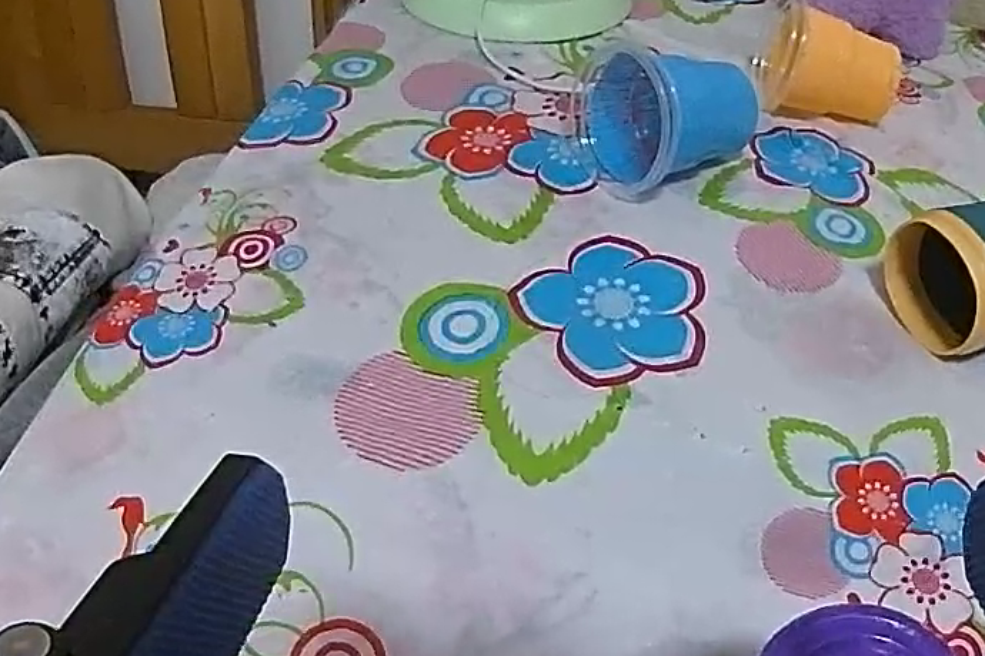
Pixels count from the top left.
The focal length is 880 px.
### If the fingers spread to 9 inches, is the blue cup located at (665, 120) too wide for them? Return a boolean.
False

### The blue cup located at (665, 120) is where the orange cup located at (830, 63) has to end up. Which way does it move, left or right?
Left

